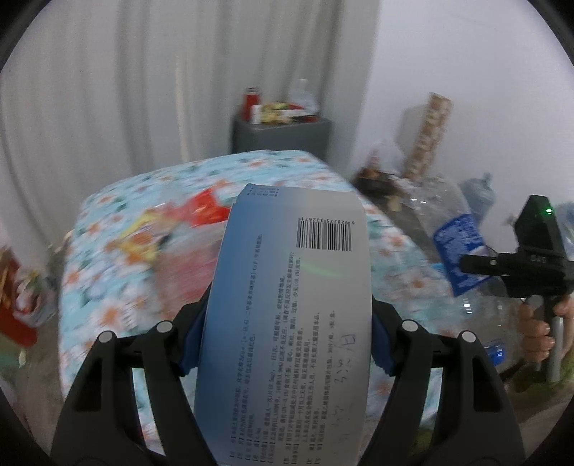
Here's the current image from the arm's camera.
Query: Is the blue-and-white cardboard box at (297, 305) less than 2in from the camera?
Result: nope
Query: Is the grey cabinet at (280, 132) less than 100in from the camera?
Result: yep
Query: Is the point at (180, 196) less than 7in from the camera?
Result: nope
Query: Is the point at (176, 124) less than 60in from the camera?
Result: yep
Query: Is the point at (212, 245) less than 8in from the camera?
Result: nope
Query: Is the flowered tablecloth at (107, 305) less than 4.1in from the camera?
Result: nope
